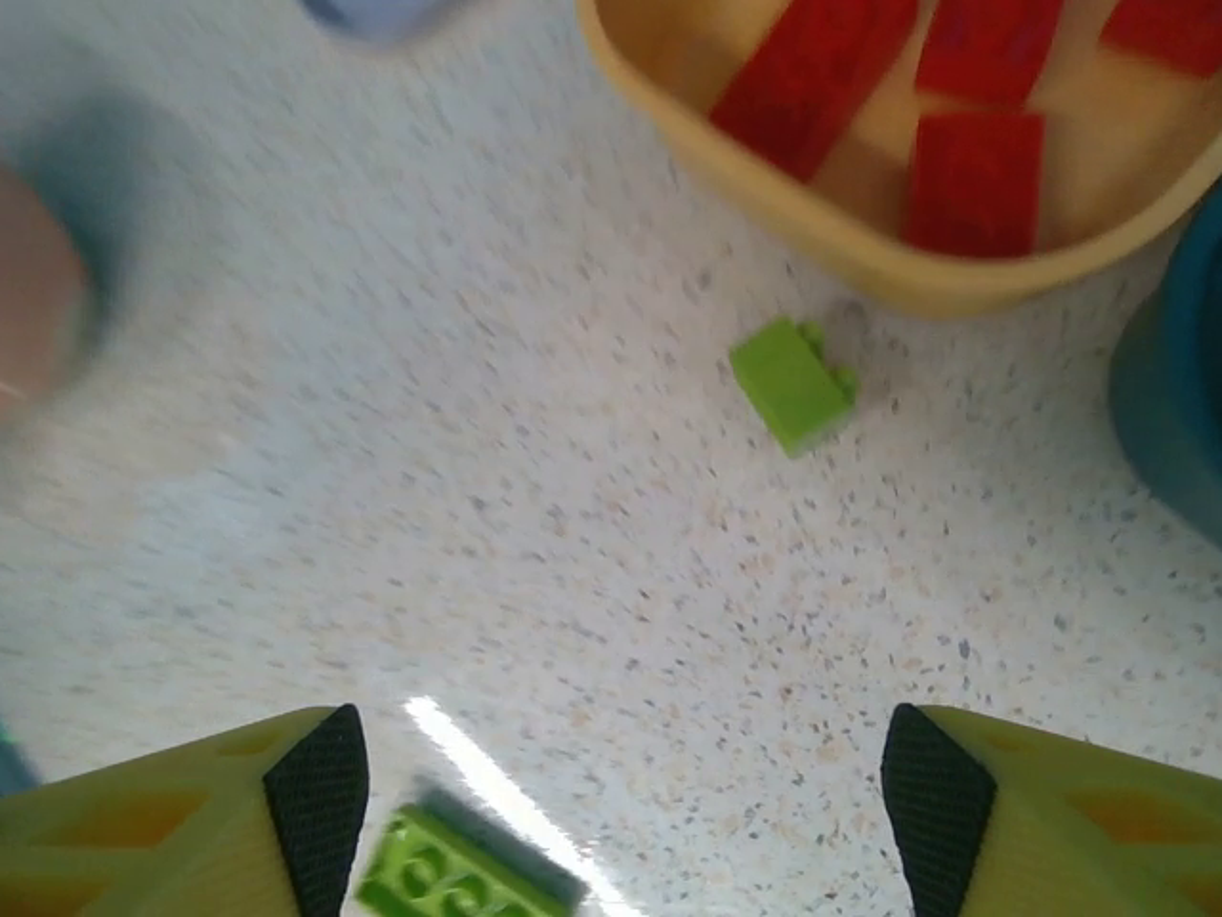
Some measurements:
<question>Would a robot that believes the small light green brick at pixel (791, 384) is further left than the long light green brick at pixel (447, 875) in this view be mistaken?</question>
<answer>Yes.</answer>
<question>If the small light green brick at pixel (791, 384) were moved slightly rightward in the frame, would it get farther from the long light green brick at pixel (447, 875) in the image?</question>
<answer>Yes.</answer>
